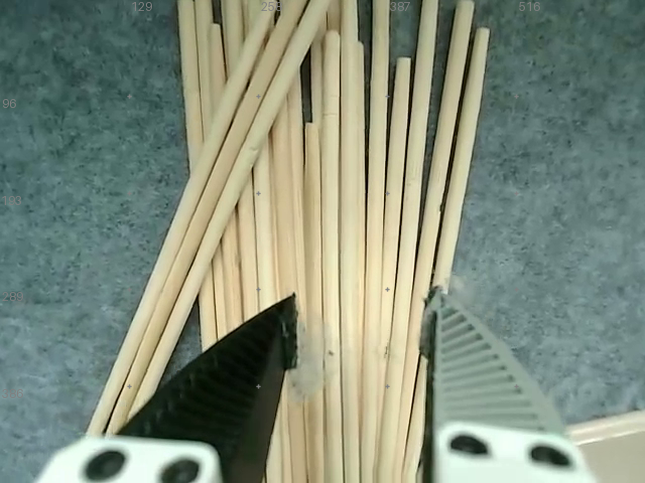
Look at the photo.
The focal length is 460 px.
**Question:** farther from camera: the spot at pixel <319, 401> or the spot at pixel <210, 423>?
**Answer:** That would be the spot at pixel <319, 401>.

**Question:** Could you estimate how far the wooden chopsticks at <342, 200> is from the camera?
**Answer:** That's 14.2 cm.

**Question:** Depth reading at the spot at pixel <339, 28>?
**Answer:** It's about 13.6 cm away.

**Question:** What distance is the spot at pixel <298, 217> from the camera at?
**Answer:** About 14.4 cm from the camera.

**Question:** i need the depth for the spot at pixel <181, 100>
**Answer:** Approximately 14.7 cm.

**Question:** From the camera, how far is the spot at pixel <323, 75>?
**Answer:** Approximately 13.6 cm.

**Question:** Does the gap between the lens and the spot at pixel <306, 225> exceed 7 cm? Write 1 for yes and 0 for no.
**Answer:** 1

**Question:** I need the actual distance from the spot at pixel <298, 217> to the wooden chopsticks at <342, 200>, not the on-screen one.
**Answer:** ~1.5 cm

